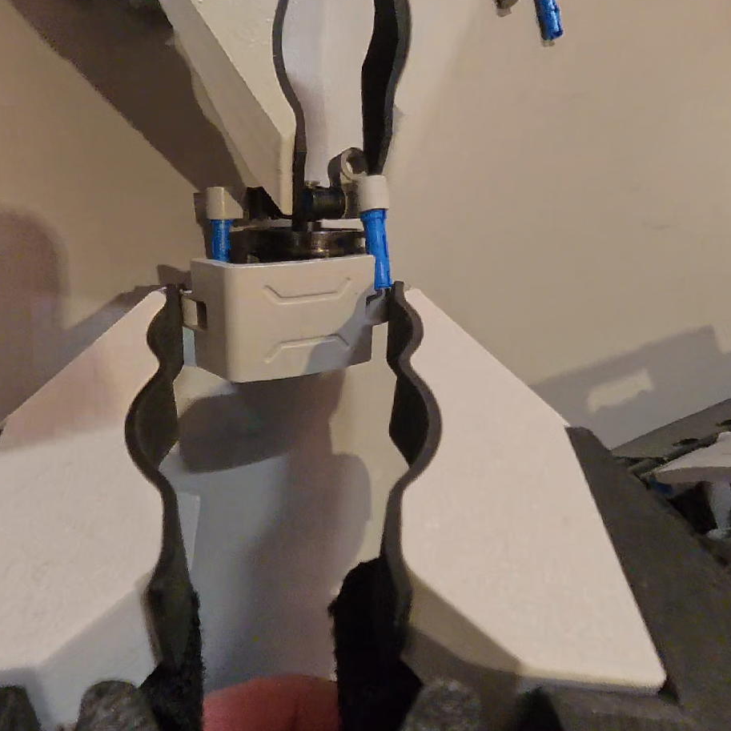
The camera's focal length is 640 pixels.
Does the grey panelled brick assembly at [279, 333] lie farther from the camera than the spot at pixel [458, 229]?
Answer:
Nope
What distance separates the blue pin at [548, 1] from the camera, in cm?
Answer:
Around 21.5 cm
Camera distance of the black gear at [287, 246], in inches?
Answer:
Around 5.5 in
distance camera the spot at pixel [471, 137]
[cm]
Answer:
Around 20.3 cm
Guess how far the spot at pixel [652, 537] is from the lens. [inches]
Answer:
Around 3.2 in
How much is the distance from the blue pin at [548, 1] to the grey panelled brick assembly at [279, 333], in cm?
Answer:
Around 15.9 cm
